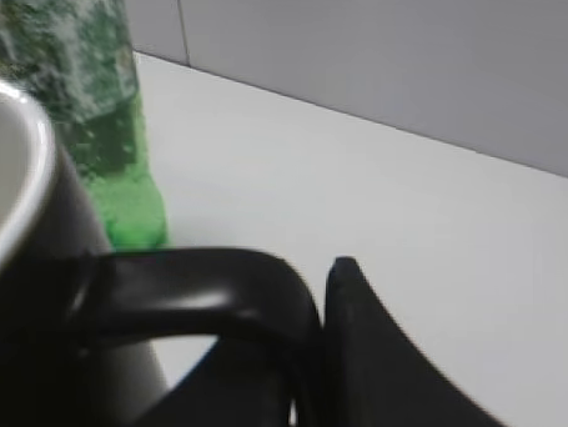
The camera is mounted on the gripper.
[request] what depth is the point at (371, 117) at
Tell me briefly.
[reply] I'd say 46.2 centimeters.
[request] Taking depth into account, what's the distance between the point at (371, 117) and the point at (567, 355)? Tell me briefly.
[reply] About 24.8 centimeters, straight-line.
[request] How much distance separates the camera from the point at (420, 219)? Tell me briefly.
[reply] Looks like 34.0 centimeters.
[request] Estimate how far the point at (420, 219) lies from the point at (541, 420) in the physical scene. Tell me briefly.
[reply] 13.1 centimeters
